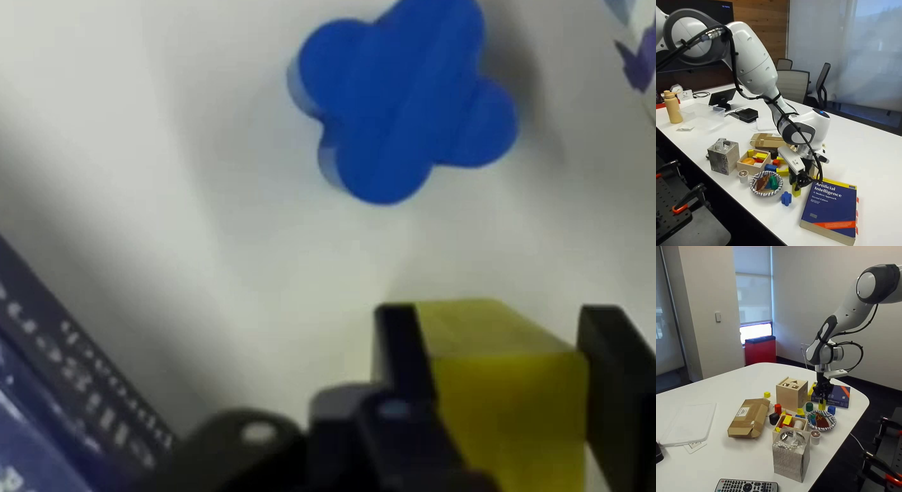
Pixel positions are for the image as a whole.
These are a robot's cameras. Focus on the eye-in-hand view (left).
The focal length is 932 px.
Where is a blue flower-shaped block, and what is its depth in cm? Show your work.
Position in the image: (405, 96)
Endpoints: (322, 129), (481, 65)
Size in the image = sqrt((481 - 322)**2 + (129 - 65)**2) = 171 px
Actual size ~ 3.4 cm
Distance from the camera = focal length * actual size / size in the image = 932 * 3.4 / 171 = 18.5 cm
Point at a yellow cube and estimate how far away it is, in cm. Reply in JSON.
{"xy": [511, 425], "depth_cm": 16.2}
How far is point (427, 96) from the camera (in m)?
0.179
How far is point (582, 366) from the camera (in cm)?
16.2
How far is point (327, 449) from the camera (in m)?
0.125
